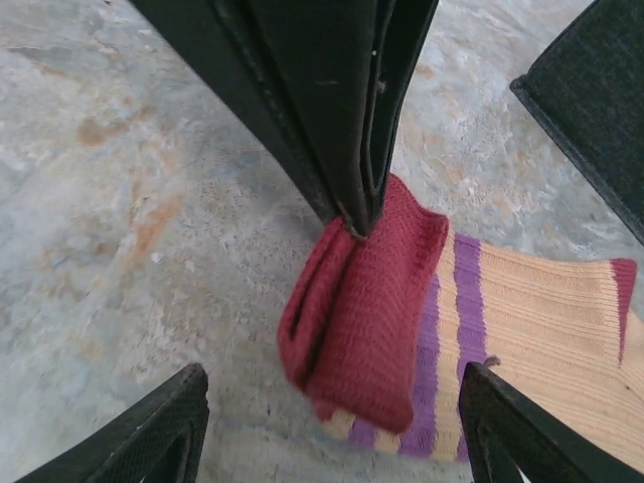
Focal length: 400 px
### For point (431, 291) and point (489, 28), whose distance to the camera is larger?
point (489, 28)

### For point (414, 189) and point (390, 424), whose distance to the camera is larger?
point (414, 189)

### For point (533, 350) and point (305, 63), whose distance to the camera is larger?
point (533, 350)

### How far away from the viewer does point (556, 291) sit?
170 mm

